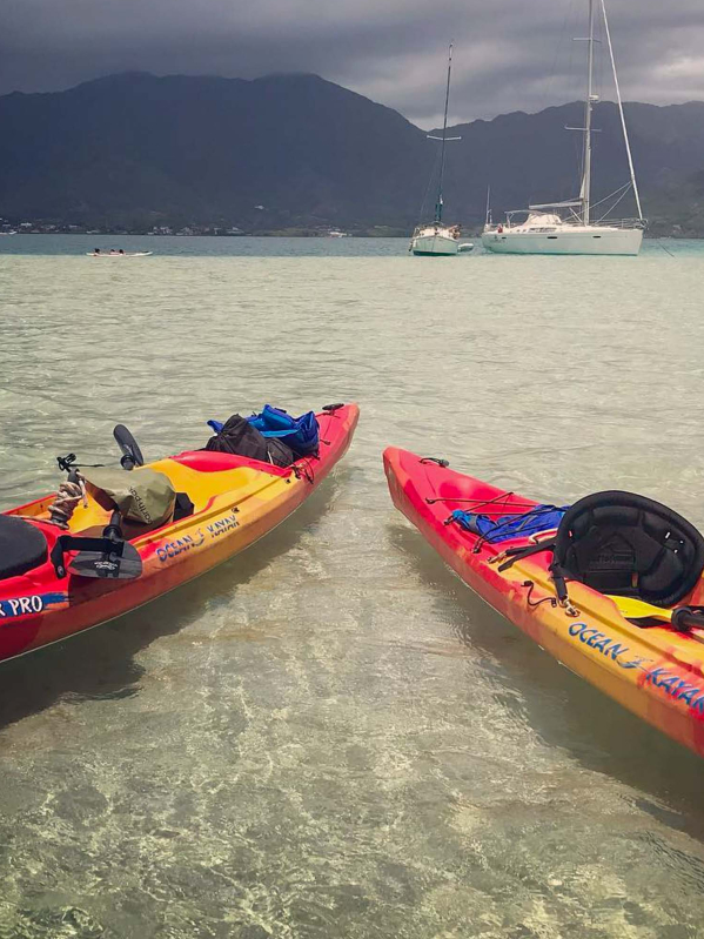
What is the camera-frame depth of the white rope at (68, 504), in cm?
627.7
